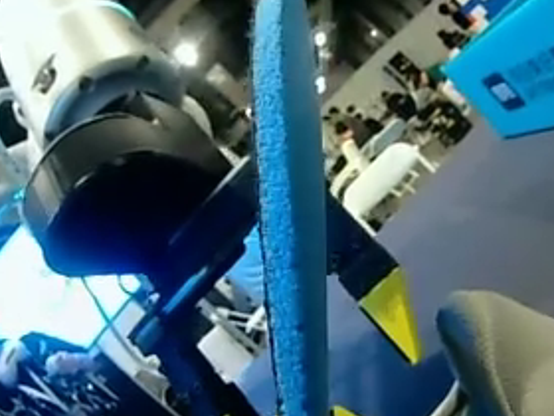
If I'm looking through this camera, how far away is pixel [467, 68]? 49.1 centimeters
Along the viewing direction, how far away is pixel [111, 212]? 15.4 centimeters
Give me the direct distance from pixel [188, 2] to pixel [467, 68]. 629.0 centimeters
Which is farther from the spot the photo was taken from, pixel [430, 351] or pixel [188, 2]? Pixel [188, 2]
